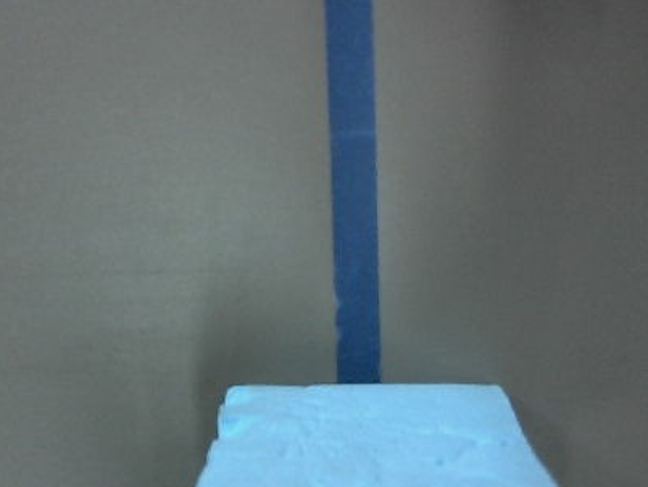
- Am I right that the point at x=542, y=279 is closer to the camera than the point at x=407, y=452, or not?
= nope
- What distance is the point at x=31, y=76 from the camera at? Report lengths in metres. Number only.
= 0.160
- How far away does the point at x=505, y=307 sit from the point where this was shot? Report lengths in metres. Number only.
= 0.167
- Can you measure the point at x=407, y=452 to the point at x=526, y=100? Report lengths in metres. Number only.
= 0.079
